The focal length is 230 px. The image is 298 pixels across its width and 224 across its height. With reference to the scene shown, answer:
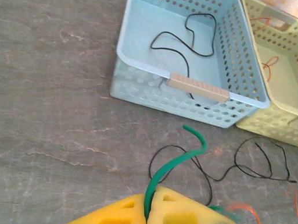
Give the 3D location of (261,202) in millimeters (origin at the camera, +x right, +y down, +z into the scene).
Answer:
(156, 125, 314)

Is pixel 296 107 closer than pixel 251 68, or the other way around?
pixel 251 68

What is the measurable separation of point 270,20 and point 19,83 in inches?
20.04

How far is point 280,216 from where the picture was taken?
31.3 centimetres

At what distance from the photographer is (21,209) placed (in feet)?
0.703

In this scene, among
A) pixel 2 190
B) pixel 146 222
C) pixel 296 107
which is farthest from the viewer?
pixel 296 107

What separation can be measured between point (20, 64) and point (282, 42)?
547 millimetres

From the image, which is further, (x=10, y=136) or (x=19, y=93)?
(x=19, y=93)

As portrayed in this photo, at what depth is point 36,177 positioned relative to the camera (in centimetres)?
23.4

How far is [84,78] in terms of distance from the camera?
1.056ft

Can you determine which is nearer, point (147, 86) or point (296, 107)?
point (147, 86)

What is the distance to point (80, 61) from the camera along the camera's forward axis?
13.27 inches

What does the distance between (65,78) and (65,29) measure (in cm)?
10.0

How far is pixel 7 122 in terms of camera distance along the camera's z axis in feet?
0.830

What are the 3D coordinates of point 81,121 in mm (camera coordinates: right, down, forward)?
(-85, 12, 285)

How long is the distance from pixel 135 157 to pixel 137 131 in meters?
0.038

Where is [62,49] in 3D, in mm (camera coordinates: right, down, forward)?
(-129, -93, 337)

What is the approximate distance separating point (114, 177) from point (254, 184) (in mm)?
203

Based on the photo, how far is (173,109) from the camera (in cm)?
32.8

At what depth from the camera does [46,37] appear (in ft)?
1.112

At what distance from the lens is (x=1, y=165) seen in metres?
0.228

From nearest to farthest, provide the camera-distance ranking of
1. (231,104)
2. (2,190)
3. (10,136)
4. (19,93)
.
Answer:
(2,190) → (10,136) → (19,93) → (231,104)

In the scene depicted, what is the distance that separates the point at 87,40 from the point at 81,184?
0.749ft
